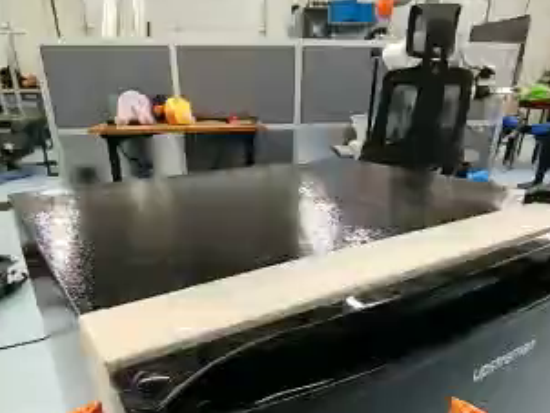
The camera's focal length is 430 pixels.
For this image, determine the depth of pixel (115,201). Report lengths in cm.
40.4 centimetres
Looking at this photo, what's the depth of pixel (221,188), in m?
0.459 metres
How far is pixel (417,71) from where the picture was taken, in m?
1.806 metres
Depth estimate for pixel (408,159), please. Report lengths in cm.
197.3 centimetres
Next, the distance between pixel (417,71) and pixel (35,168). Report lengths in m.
4.874 metres
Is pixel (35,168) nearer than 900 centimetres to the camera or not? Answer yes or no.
yes
